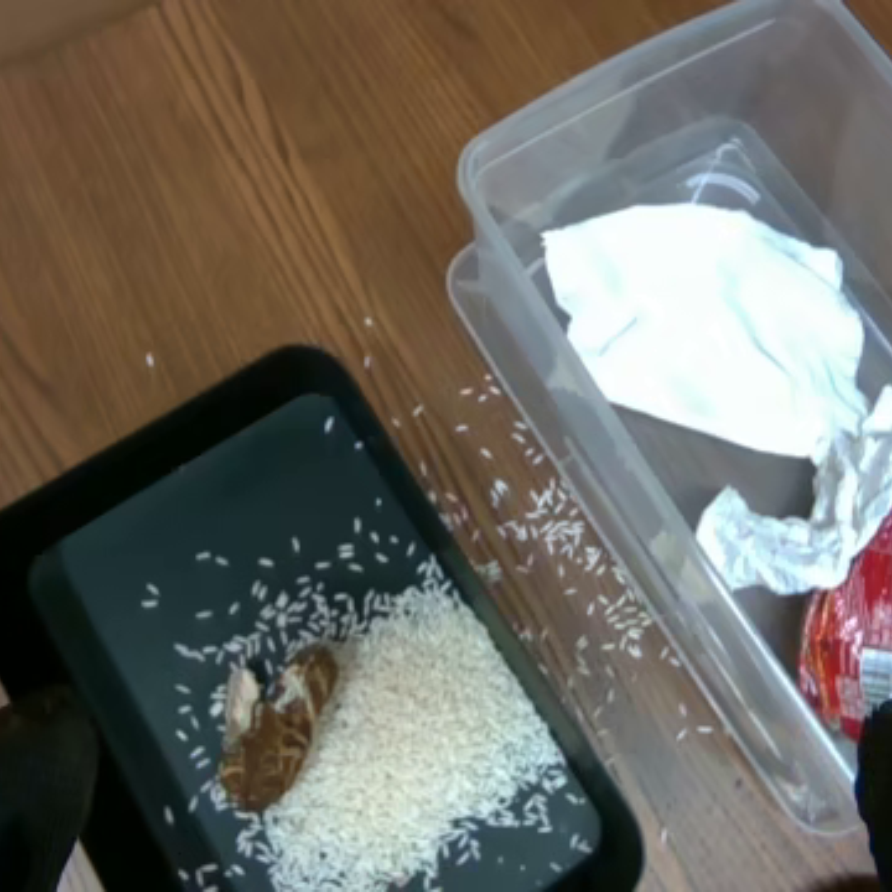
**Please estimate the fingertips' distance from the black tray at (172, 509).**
320 millimeters

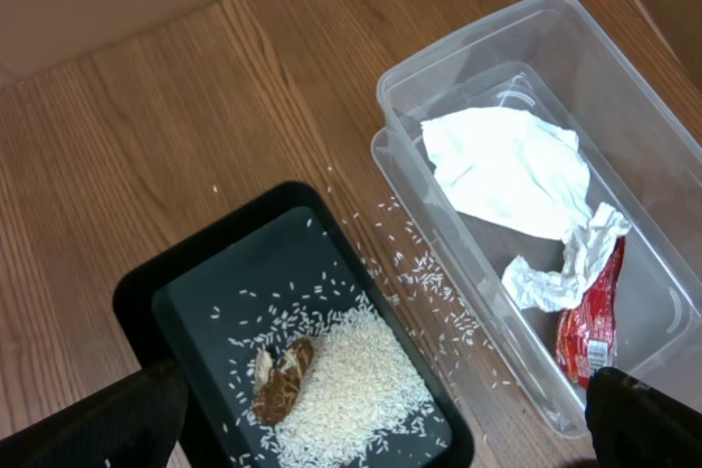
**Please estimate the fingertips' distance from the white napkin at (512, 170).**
331 millimeters

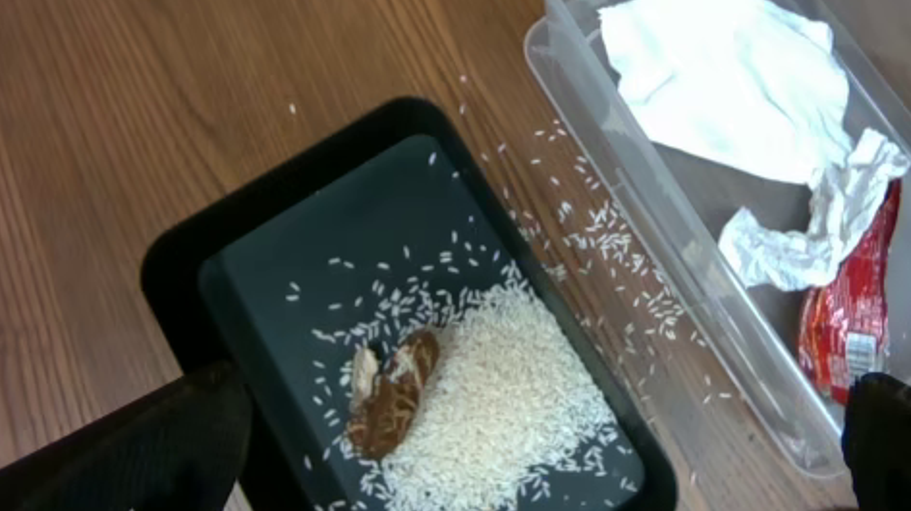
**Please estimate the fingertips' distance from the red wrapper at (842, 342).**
317 millimeters

